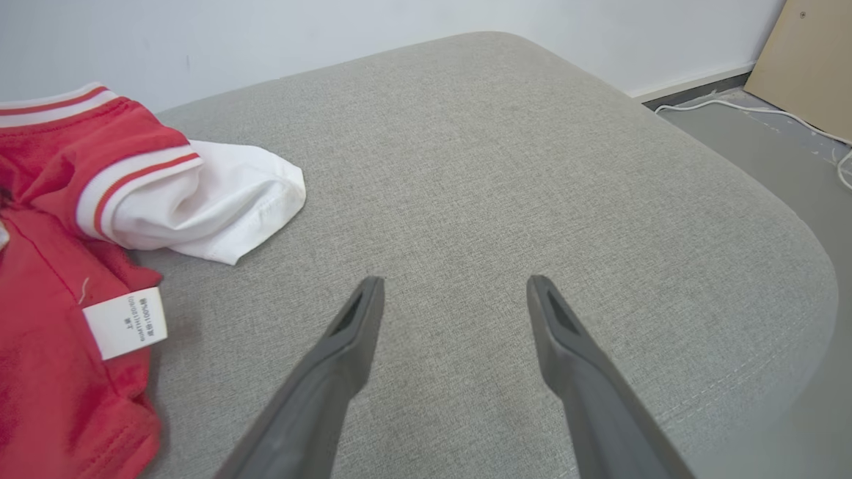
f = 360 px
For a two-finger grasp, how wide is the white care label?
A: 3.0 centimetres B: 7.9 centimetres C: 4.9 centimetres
A: 3.0 centimetres
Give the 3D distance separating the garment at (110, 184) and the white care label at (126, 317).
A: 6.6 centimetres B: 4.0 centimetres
A: 6.6 centimetres
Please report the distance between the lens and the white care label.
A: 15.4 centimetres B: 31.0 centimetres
A: 15.4 centimetres
